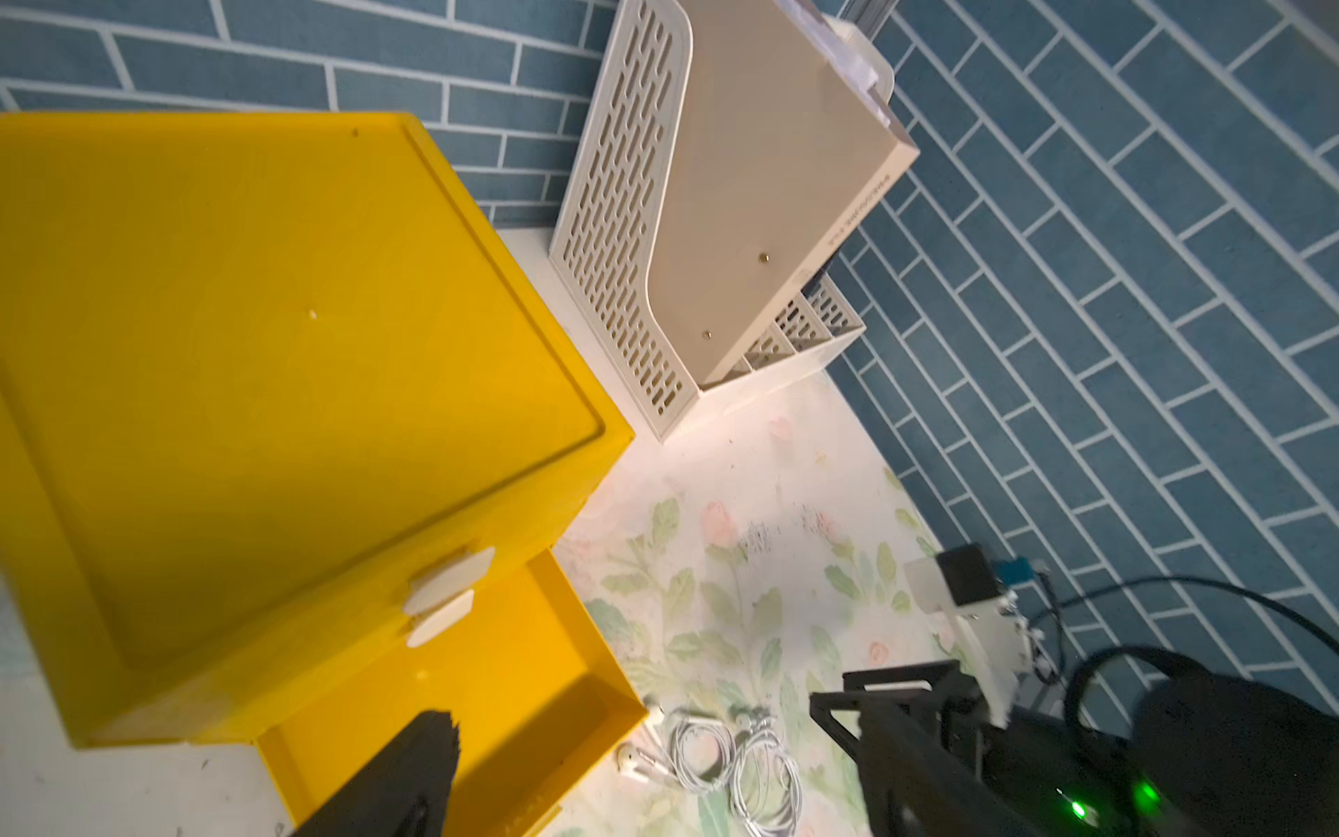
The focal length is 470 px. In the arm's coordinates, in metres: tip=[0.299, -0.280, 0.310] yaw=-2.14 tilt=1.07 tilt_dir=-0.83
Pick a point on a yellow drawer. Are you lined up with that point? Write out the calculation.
Yellow drawer: at (304, 402)
Where the gripper would land, going straight down: (554, 730)
Offset right in the image ≈ -0.100 m
Offset up in the image ≈ 0.094 m
Image right, in the arm's axes = (cos(yaw), sin(yaw)) = (cos(-2.14), sin(-2.14)) = (-0.539, -0.842)
Image up, in the arm's axes = (-sin(yaw), cos(yaw)) = (0.842, -0.539)
Move = offset right × image right + offset up × image up = -0.100 × (-0.539, -0.842) + 0.094 × (0.842, -0.539) = (0.133, 0.034) m
Target = tip + move = (0.299, -0.280) + (0.133, 0.034) = (0.432, -0.246) m
Distance to move = √(0.133² + 0.034²) = 0.137 m
Lined up (within 0.02 m)? 0.137 ≥ 0.02, so no
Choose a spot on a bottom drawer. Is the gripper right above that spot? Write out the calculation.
Bottom drawer: at (523, 672)
Where the gripper would land, going straight down: (554, 730)
Offset right in the image ≈ 0.030 m (measured parallel to the ground, though from here the point appears left of the landing spot)
Offset up in the image ≈ 0.043 m
Image right, in the arm's axes = (cos(yaw), sin(yaw)) = (cos(-2.14), sin(-2.14)) = (-0.539, -0.842)
Image up, in the arm's axes = (-sin(yaw), cos(yaw)) = (0.842, -0.539)
Move = offset right × image right + offset up × image up = 0.030 × (-0.539, -0.842) + 0.043 × (0.842, -0.539) = (0.020, -0.048) m
Target = tip + move = (0.299, -0.280) + (0.020, -0.048) = (0.319, -0.328) m
Distance to move = √(0.020² + (-0.048)²) = 0.052 m
Lined up (within 0.02 m)? 0.052 ≥ 0.02, so no
